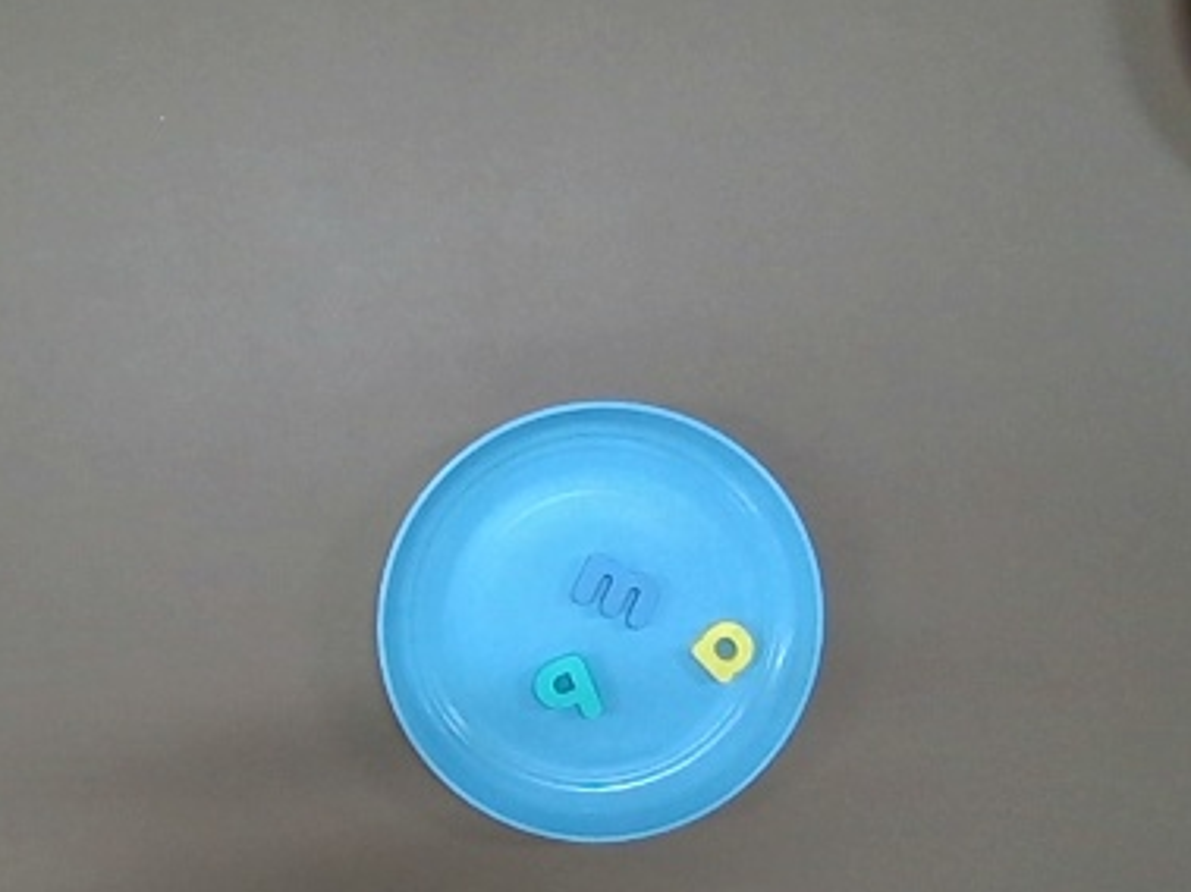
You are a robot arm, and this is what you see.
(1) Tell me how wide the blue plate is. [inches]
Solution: 7.7
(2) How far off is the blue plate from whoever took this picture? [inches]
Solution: 21.8
